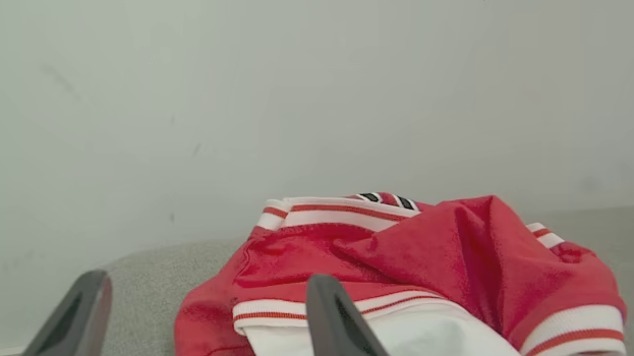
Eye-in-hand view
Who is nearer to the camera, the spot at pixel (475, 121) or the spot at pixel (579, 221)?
spot at pixel (579, 221)
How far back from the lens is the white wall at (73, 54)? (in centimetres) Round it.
51
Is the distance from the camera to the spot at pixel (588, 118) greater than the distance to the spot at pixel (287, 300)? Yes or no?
yes
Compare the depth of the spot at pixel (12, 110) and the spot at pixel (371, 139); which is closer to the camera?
spot at pixel (12, 110)
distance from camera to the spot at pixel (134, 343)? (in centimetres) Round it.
28
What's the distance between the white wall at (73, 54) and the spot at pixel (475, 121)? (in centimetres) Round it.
55
